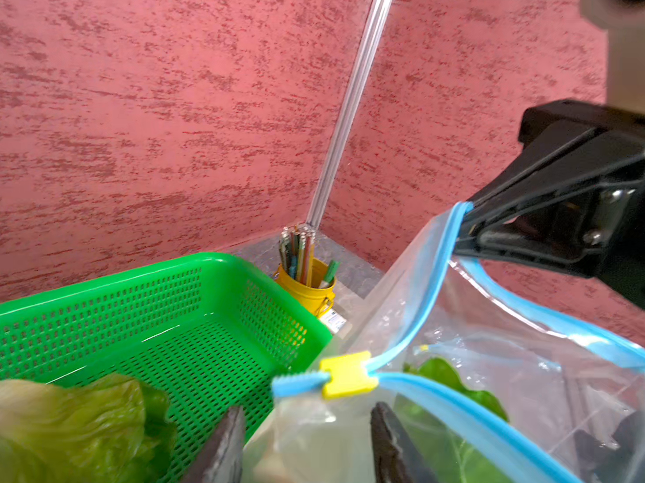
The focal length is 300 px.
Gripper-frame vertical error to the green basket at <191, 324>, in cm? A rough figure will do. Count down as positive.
22
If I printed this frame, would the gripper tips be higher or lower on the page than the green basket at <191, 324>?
lower
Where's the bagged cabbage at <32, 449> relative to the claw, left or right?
left
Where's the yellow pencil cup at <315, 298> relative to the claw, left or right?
right
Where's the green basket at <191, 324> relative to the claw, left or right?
left
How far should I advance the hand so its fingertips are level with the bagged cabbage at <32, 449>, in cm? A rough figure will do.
7
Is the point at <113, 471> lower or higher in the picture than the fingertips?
lower
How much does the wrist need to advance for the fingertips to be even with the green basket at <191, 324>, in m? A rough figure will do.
0.30
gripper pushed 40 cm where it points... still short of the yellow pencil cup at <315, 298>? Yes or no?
no
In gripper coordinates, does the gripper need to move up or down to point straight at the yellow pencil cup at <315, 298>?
down
